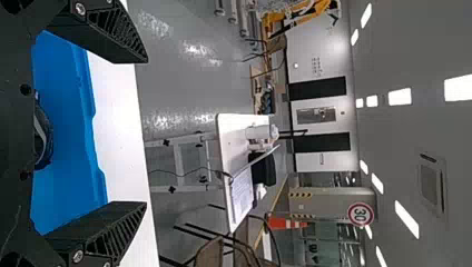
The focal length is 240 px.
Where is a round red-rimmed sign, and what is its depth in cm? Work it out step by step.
Pixel: (360, 210)
Opposite edges: (347, 214), (373, 214)
Span in the image = 373 - 347 = 26 px
Actual span ≈ 45.1 cm
Depth = focal length · actual span / span in the image = 240 · 45.1 / 26 = 416.3 cm
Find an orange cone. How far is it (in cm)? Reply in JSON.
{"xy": [279, 224], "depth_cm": 471.0}
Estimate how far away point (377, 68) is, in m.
5.873
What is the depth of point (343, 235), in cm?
893.2
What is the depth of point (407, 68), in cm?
413.7
